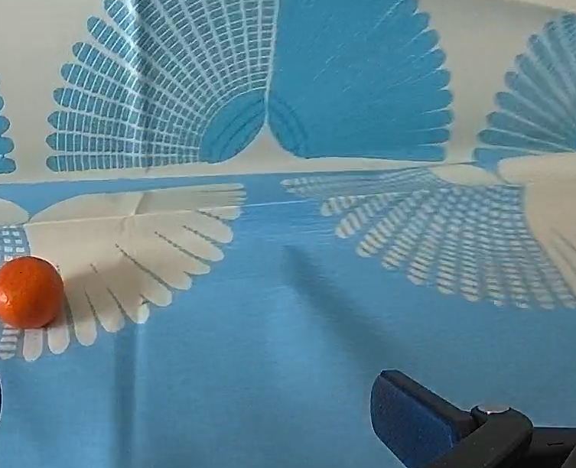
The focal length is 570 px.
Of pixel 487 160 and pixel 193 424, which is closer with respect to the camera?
pixel 193 424

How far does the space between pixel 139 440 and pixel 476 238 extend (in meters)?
0.22

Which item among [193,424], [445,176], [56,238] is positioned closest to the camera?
[193,424]

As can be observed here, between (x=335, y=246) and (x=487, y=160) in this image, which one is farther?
(x=487, y=160)

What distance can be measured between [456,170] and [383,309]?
14.0 cm

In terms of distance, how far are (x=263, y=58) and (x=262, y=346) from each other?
18.1 cm

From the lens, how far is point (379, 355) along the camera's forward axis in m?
0.26

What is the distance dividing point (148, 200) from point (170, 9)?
0.12 m

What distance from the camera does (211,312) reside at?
11.02 inches

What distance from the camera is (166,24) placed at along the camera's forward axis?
325mm

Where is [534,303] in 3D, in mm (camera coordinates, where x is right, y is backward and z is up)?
(135, -291, -37)

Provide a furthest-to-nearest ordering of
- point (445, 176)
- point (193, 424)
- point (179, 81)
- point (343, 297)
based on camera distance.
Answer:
point (445, 176)
point (179, 81)
point (343, 297)
point (193, 424)

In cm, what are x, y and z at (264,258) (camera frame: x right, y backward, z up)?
(-1.3, -31.1, -1.3)

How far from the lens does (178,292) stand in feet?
0.95

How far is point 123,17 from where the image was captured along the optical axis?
12.49 inches

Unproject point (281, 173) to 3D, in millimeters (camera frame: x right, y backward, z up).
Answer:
(-4, -371, 39)

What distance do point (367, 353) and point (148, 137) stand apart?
198mm

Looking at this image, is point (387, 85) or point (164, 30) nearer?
point (164, 30)

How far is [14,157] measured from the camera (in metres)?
0.34

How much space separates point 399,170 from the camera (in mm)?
384

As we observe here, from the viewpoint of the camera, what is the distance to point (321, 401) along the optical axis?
0.24 meters

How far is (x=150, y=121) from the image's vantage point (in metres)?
0.35

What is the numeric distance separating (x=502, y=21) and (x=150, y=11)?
235mm
